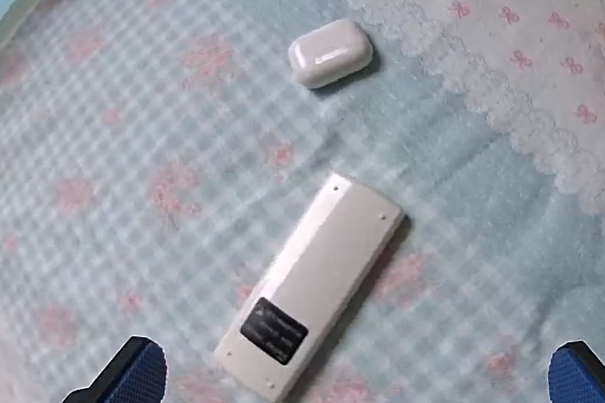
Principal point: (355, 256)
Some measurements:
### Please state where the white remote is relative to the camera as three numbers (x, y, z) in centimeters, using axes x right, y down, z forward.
(-3.1, 4.3, 28.5)

